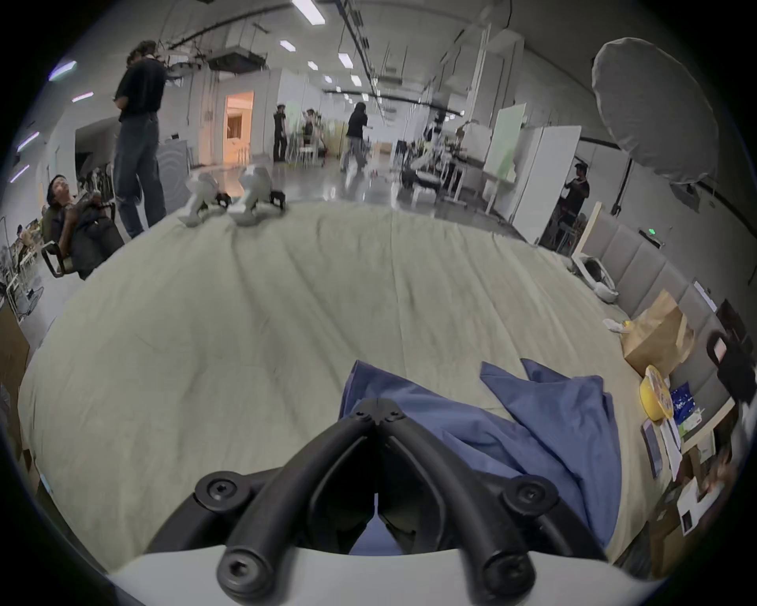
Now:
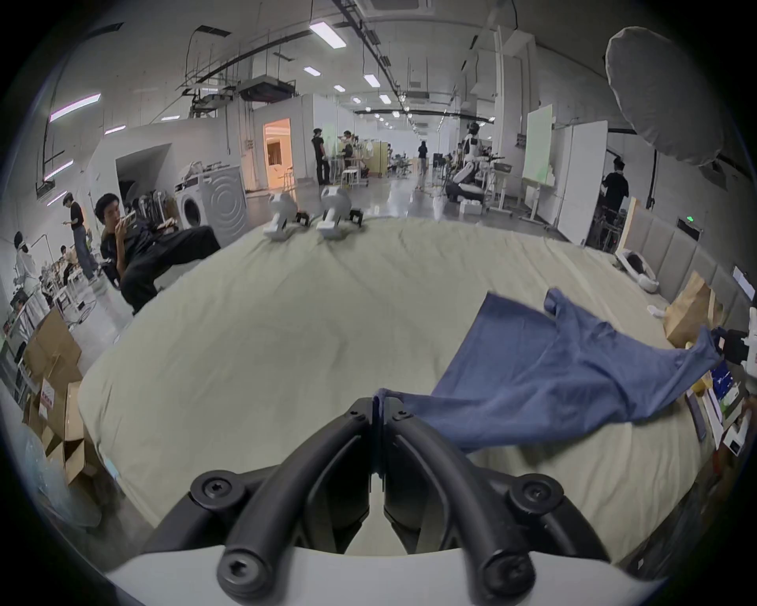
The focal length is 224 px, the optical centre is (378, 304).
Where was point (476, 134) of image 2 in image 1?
[440, 124]
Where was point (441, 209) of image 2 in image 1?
[395, 195]
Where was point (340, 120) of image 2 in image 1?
[306, 98]
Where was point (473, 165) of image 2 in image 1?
[433, 154]
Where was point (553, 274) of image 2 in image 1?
[495, 277]
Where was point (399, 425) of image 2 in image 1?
on the gripper
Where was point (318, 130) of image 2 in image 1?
[282, 106]
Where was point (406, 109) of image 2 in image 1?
[377, 93]
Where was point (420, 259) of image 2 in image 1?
[329, 252]
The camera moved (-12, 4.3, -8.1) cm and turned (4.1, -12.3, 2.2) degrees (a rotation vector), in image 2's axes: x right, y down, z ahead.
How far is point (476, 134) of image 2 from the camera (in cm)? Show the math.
In image 1: (440, 124)
Lens distortion: too large to triangulate
Estimated depth ≈ 293.8 cm
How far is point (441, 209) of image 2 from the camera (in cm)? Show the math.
In image 1: (395, 195)
Lens distortion: too large to triangulate
Estimated depth ≈ 333.0 cm
